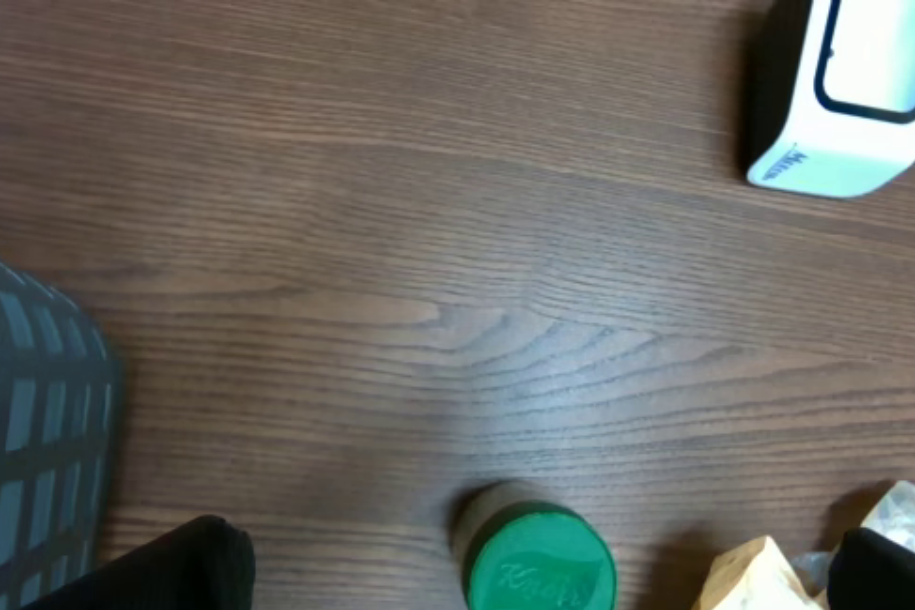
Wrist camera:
The Euclidean distance from the gripper fingertips to the green lid is 177 mm.
